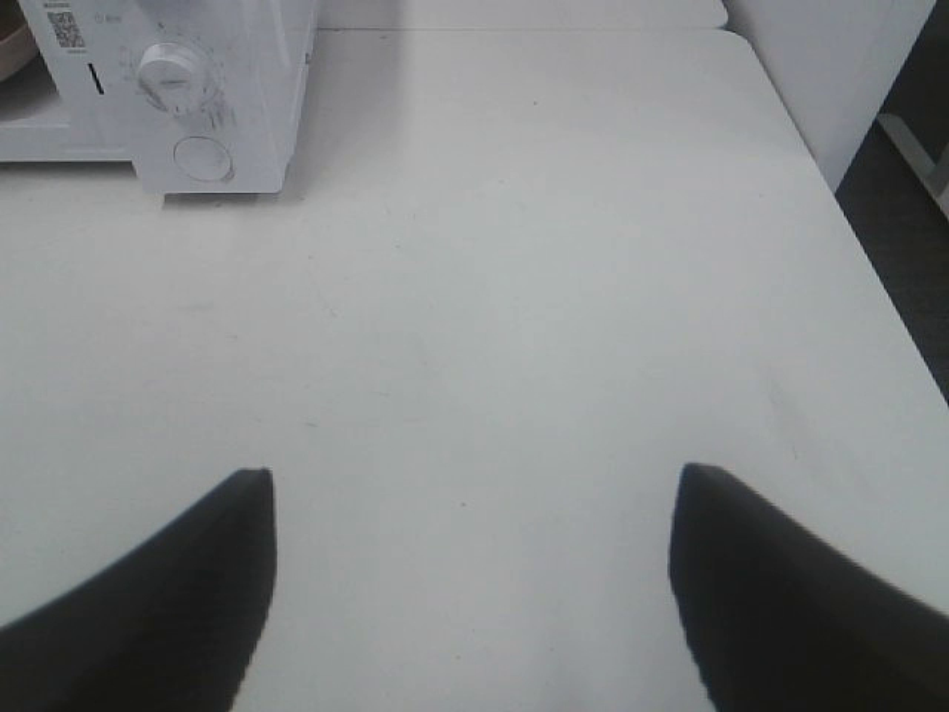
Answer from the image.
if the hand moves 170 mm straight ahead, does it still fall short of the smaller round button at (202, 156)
yes
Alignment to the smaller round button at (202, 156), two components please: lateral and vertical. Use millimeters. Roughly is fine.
left 167 mm; up 4 mm
